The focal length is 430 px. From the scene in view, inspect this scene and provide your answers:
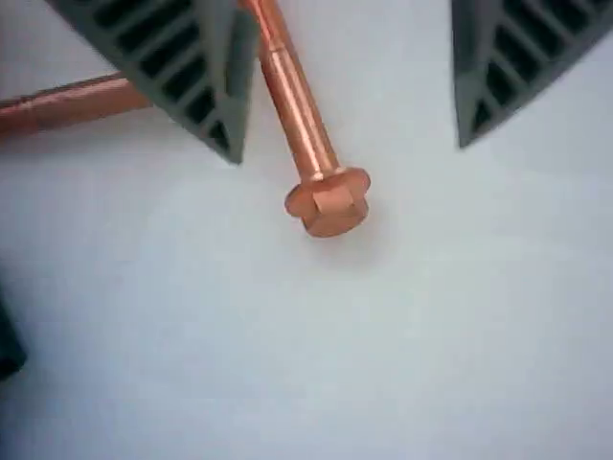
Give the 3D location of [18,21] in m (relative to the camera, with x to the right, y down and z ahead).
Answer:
(-0.119, -0.087, 0.186)

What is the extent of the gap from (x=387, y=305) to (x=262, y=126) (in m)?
0.12

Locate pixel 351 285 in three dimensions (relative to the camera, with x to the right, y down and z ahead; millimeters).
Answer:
(30, 32, 232)

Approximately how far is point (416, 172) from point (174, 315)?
0.14 metres

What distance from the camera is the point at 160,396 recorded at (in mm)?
242

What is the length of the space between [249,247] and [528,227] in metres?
0.14

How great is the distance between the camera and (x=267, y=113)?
19.9 centimetres

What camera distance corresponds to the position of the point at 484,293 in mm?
234

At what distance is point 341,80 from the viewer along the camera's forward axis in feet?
0.65

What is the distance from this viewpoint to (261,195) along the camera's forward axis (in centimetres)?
21.4

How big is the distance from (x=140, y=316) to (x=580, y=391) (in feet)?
0.83

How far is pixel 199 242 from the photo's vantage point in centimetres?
22.3

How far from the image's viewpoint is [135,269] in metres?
0.23

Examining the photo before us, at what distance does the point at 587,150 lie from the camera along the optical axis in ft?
0.69

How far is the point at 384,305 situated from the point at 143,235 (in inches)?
5.18

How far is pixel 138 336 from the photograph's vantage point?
9.28 inches

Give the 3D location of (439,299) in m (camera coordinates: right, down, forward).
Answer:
(0.077, 0.040, 0.235)

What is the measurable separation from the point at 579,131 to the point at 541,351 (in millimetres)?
121
